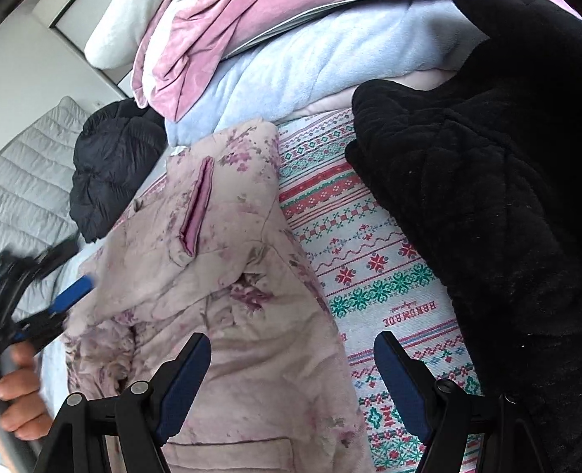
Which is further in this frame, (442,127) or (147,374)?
(147,374)

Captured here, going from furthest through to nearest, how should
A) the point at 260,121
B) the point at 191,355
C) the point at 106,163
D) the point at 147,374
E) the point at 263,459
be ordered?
the point at 106,163 → the point at 260,121 → the point at 147,374 → the point at 263,459 → the point at 191,355

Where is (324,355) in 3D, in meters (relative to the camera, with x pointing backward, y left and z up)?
(-0.139, -0.020, -0.070)

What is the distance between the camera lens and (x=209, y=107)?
13.86 inches

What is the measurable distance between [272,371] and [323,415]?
0.045m

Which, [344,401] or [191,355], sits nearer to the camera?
[191,355]

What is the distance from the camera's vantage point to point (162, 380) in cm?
6.9

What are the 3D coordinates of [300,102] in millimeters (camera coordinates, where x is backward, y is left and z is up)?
(-325, -12, 191)

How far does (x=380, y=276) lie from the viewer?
0.188 meters

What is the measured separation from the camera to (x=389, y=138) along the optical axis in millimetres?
150

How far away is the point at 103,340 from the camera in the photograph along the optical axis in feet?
0.967

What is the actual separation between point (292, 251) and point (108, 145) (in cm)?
67.3

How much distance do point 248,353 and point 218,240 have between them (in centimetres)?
10.5

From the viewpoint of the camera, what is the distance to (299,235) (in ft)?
0.814

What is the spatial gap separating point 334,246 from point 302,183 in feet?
0.319

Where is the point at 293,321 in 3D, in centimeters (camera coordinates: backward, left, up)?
(-16.0, -0.2, -5.6)

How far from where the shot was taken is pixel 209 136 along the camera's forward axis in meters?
0.357

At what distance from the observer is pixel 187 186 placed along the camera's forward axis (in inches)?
12.11

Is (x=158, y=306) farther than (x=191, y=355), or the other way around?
(x=158, y=306)

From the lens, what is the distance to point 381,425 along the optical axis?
12.7 centimetres

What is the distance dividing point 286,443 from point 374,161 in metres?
0.196

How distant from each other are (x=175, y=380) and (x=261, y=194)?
195mm

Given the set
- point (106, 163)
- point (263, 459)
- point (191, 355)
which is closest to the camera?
point (191, 355)
